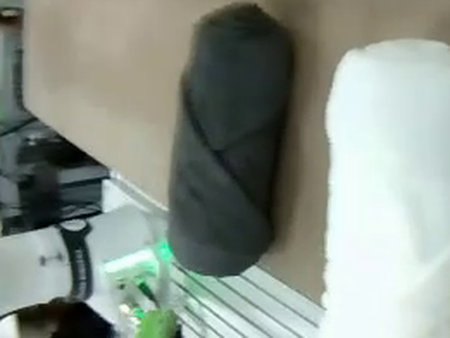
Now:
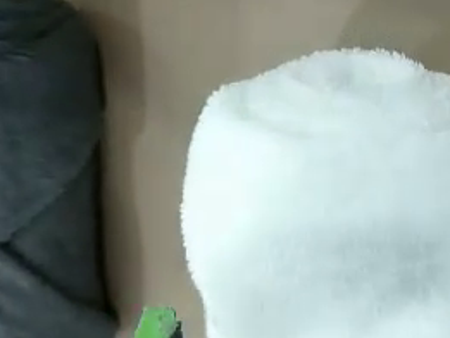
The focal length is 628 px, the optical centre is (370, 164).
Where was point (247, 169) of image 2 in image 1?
[361, 77]
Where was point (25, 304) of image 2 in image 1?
[220, 195]
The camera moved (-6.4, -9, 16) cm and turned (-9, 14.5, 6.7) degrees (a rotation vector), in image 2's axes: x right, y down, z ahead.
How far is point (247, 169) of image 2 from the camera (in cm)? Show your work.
Match in image 1: (361, 77)
Lens distortion: small
Without the rotation = (361, 77) rotated by (9, -14.5, -6.7) degrees = (177, -21)
Shift in y = -21 − 169 = -190 px
Pixels from centre = -21 − 164 = -185 px
Depth = (focal length × move down − pixels from centre × move ahead) / shift = (628 × (-9) − (-185) × 16) / (-190) = (-5652 − (-2960)) / (-190) = -2692 / (-190) = 14.2 cm
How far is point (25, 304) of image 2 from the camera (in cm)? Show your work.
Match in image 1: (220, 195)
Lens distortion: too large to triangulate
Depth ≈ 25.0 cm
